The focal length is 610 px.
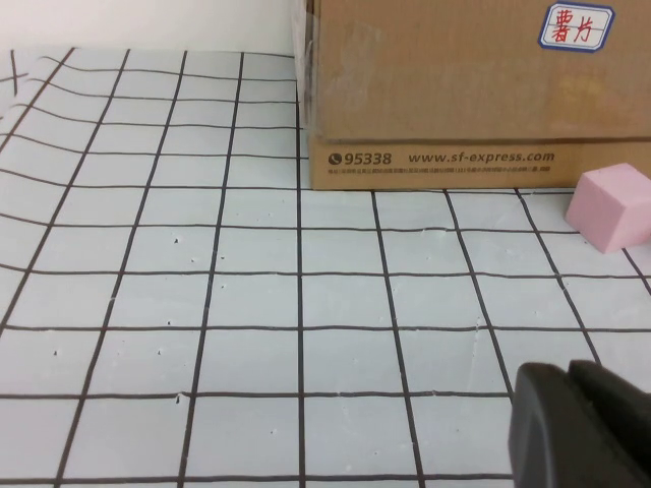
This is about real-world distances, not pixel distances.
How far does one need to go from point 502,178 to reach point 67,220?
278 mm

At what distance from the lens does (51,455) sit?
10.20 inches

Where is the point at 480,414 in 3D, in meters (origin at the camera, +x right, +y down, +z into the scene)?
(0.072, 0.074, 0.281)

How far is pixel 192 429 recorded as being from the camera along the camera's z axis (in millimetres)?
270

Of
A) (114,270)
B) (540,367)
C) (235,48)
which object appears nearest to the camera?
(540,367)

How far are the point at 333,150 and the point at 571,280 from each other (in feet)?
0.524

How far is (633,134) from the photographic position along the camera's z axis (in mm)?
387

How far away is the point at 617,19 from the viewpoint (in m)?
0.335

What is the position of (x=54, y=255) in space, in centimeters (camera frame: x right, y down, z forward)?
(-15.2, 0.2, 35.3)

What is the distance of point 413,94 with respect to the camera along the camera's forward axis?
35.9cm

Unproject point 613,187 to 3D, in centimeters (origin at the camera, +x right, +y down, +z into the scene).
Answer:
(17.0, -3.8, 36.2)

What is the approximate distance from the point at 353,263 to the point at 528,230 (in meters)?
0.116

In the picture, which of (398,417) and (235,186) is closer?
(398,417)

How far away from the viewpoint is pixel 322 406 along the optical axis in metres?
0.282

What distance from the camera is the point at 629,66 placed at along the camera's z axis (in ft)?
1.162

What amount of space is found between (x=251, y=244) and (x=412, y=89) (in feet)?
0.428

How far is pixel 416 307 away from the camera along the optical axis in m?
0.330

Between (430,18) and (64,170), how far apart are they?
0.257 meters

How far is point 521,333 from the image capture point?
0.319 meters

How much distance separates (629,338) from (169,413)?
23.2 centimetres

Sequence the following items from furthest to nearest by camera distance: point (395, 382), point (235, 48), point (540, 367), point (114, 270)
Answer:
1. point (235, 48)
2. point (114, 270)
3. point (395, 382)
4. point (540, 367)

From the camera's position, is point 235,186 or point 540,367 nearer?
point 540,367

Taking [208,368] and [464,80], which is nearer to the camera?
[208,368]
